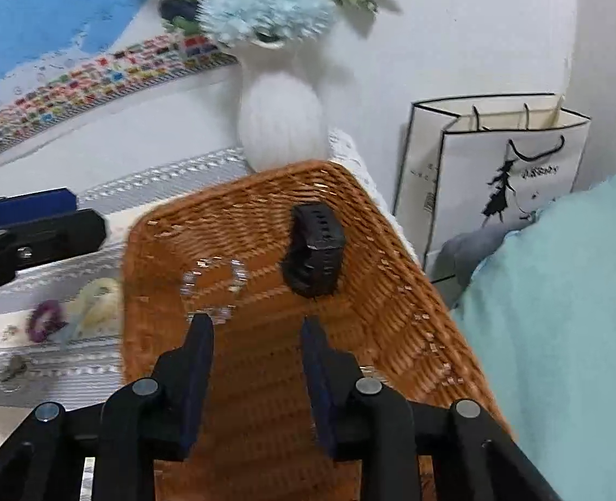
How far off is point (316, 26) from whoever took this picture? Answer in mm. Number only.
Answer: 224
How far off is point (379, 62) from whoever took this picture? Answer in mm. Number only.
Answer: 387
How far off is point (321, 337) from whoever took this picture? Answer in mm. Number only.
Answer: 105
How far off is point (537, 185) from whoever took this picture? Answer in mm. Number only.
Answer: 459
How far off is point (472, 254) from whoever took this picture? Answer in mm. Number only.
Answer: 400
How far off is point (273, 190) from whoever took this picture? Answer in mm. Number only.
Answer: 291
